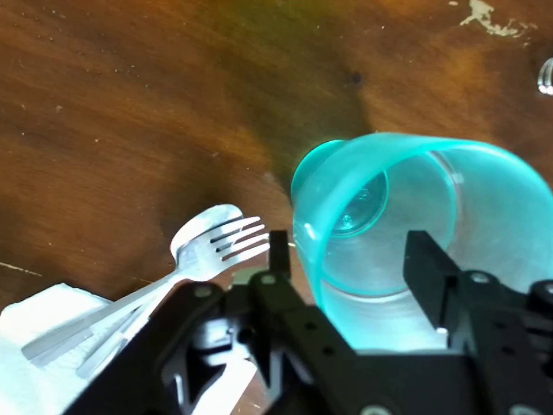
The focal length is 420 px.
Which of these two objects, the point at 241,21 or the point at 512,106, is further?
the point at 512,106

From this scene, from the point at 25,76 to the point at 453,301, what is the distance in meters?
0.246

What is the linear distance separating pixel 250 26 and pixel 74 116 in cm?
11.5

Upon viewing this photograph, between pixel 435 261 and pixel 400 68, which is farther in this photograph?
pixel 400 68

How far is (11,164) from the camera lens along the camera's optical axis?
0.815ft

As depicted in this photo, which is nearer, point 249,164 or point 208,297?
point 208,297

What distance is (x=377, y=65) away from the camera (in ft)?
0.845

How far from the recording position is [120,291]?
0.901ft

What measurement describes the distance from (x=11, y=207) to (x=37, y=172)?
0.028 meters

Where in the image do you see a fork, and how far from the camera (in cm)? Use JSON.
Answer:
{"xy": [215, 248], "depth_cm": 26.7}

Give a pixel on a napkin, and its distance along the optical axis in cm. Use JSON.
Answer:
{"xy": [16, 365], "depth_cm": 27.6}

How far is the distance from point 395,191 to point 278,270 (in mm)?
155

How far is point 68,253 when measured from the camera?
10.42 inches

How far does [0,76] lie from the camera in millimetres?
236

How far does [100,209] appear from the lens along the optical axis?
26.0cm

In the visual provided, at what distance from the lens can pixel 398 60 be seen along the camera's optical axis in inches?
10.17

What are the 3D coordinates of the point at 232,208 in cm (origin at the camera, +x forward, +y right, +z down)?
(25.5, -2.7, 0.1)

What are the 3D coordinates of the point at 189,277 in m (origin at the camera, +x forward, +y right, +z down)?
(0.268, -0.055, 0.045)

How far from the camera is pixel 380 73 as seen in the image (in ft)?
0.850
